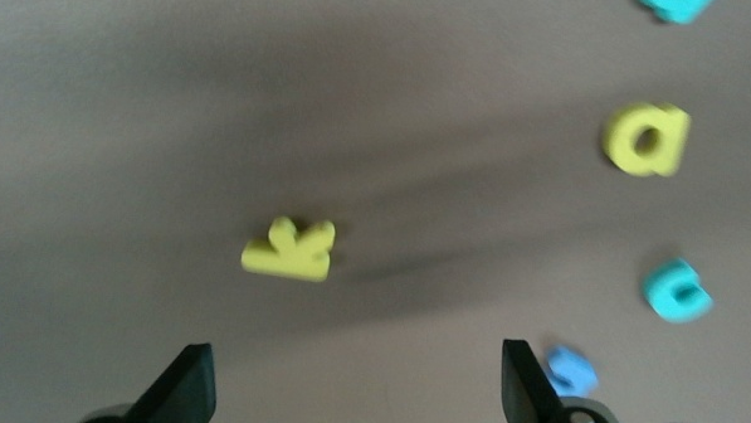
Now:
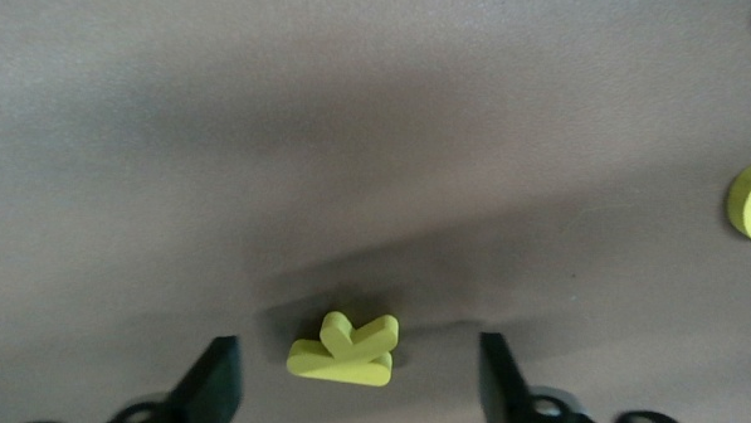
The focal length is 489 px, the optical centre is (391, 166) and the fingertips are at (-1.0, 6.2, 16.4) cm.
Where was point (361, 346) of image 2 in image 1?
[303, 246]
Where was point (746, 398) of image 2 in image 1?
[614, 295]
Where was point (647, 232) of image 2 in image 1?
[538, 159]
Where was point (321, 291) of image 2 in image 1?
[270, 199]
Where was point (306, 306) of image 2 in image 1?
[258, 211]
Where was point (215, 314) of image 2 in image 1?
[179, 216]
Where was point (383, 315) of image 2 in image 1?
[322, 219]
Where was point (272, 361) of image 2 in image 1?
[228, 259]
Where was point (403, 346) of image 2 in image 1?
[338, 245]
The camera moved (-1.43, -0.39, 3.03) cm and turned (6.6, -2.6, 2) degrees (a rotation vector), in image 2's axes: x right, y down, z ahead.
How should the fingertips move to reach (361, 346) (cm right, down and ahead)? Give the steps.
In image 1: (303, 246)
Lens distortion: small
Corrected for the turn = (303, 246) rotated by (-6.6, 2.6, -2) degrees = (328, 307)
Shift in y = 307 - 346 = -39 px
Pixels from centre = 307 - 166 = 141 px
Depth = (focal length * move down - pixels from centre * move ahead) / shift = (489 * (-0.39) - 141 * 3.03) / (-39) = (-190.71 - 427.23) / (-39) = -617.94 / (-39) = 15.8 cm
Right of the camera = (x - centre x) * depth / focal length = (361 - 391) * 15.8 / 489 = -1.0 cm
Down from the camera = (y - centre y) * depth / focal length = (346 - 166) * 15.8 / 489 = 5.8 cm
Offset = (right, down, depth) - fingertips = (-1.0, 5.8, 15.8) - (-1.0, 6.2, 16.4) = (0.0, -0.4, -0.6) cm
Between the fingers? yes
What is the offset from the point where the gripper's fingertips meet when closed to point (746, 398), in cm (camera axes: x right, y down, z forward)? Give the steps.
In image 1: (614, 295)
Lens distortion: small
Corrected for the turn = (614, 295) rotated by (-6.6, 2.6, -2) degrees = (656, 352)
Shift in x = 656 - 746 = -90 px
Pixels from centre = 656 - 391 = 265 px
Depth = (focal length * move right - pixels from centre * move ahead) / shift = (489 * (-1.43) - 265 * 3.03) / (-90) = (-699.27 - 802.95) / (-90) = -1502.22 / (-90) = 16.7 cm
Right of the camera ~ 12.3 cm
Down from the camera ~ 8.0 cm
Offset = (right, down, depth) - fingertips = (12.3, 8.0, 16.7) - (-1.0, 6.2, 16.4) = (13.3, 1.8, 0.3) cm
Between the fingers? no
